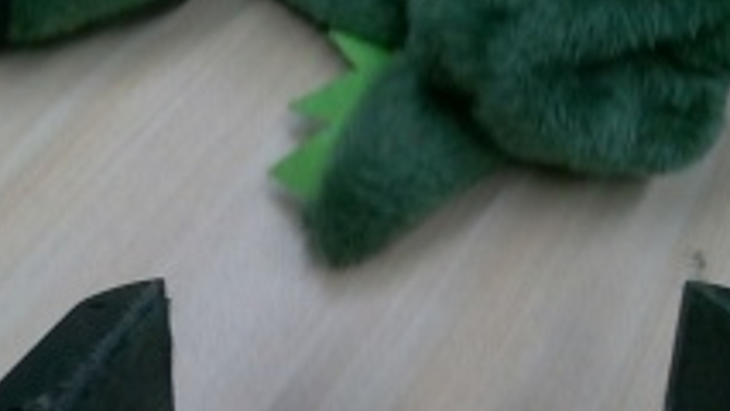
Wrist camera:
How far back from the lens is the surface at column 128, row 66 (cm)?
16.5

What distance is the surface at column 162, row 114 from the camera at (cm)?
15.7

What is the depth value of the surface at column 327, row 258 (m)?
0.139

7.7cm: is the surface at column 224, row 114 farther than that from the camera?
Yes

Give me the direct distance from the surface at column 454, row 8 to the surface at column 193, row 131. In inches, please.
2.3

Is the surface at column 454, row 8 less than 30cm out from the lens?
Yes

